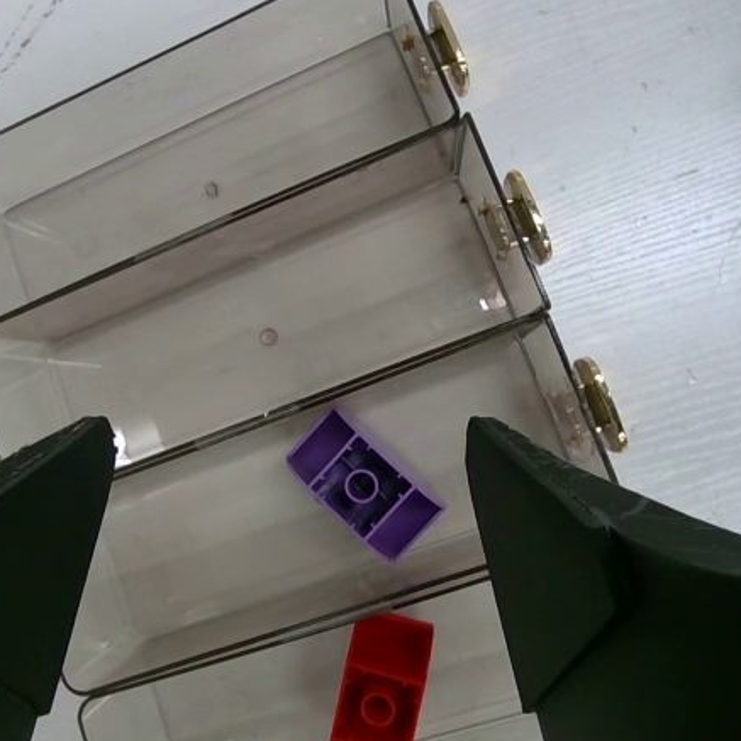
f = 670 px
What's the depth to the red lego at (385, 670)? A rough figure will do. 26 centimetres
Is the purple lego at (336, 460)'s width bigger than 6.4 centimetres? no
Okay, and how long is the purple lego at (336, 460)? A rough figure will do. 6 centimetres
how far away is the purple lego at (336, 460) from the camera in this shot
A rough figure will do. 27 centimetres
